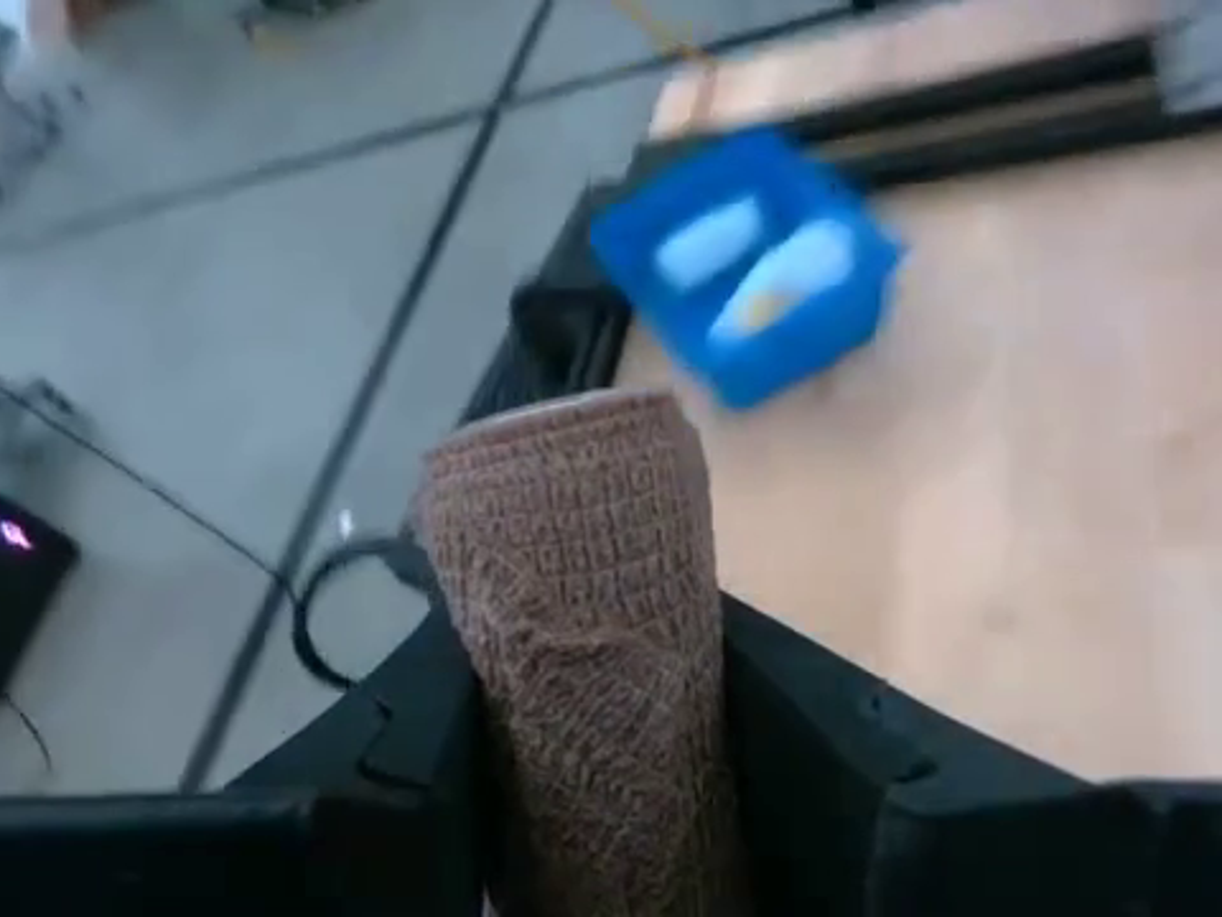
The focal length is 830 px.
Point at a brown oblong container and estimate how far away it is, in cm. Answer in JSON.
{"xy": [586, 638], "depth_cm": 7.8}
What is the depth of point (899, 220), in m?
0.460
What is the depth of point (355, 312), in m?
2.330
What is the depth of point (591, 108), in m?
2.411
